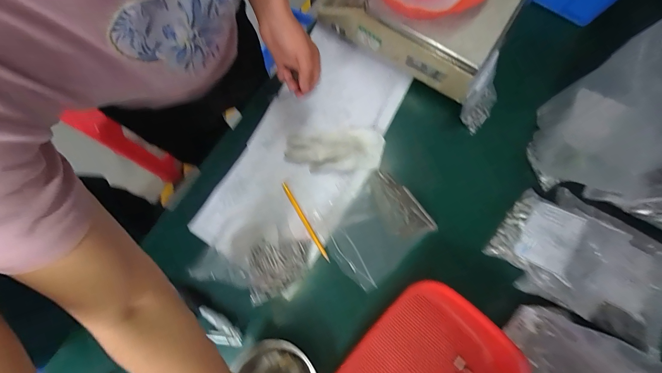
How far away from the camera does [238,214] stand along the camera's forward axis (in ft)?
1.57

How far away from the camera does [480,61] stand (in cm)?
41.8

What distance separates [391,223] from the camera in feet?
1.59

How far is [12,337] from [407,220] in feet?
1.50

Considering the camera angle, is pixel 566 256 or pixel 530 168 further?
pixel 530 168

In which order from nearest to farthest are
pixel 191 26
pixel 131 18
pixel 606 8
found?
pixel 131 18
pixel 191 26
pixel 606 8

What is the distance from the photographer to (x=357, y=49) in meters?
0.52

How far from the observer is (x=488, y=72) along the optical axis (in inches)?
16.75

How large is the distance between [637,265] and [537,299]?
0.14m

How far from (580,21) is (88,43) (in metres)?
0.73

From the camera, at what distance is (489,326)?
1.303 ft

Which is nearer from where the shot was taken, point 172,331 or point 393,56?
point 172,331

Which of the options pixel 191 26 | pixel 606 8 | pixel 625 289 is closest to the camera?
pixel 191 26

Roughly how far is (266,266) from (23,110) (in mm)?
360

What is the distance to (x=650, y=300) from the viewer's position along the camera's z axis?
1.380 ft

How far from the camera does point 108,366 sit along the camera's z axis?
0.43 metres

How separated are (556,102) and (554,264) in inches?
10.21

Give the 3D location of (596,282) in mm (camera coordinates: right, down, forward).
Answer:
(397, 143, 420)

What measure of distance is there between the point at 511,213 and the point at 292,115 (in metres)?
0.42

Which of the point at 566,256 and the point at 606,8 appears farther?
the point at 606,8

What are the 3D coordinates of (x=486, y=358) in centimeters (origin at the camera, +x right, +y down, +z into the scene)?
(23.3, 25.7, 42.1)

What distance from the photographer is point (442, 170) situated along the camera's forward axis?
55.9cm

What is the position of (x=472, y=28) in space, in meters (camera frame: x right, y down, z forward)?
(0.214, -0.238, 0.423)
